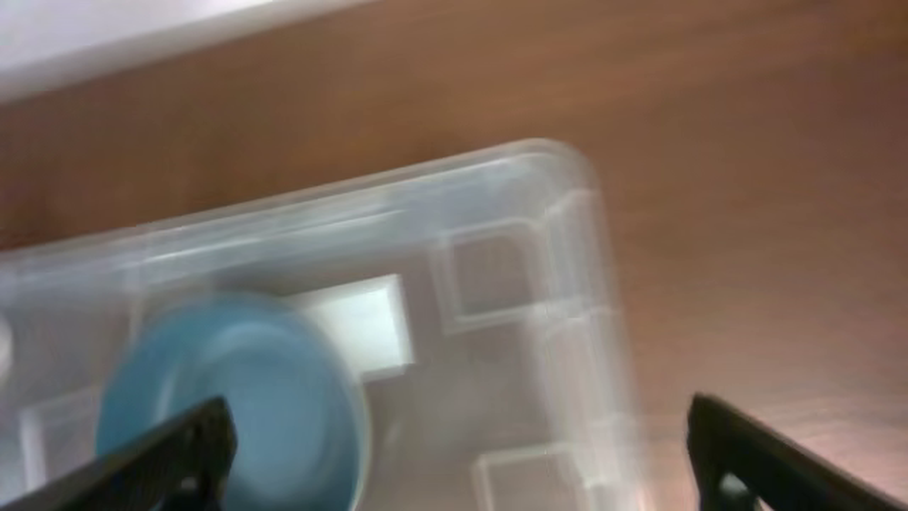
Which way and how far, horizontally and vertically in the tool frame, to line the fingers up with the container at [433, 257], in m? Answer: Left: 0.015 meters and down: 0.086 meters
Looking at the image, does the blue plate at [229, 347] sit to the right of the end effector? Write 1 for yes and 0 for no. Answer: 0
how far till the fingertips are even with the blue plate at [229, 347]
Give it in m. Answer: 0.228 meters
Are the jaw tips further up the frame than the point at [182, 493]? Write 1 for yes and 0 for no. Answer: 1
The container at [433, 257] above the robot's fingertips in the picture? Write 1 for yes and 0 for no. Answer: 1
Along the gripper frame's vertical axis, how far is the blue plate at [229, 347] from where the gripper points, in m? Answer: Down: 0.148 meters
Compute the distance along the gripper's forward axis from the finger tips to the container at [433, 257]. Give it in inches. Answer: 10.4 inches
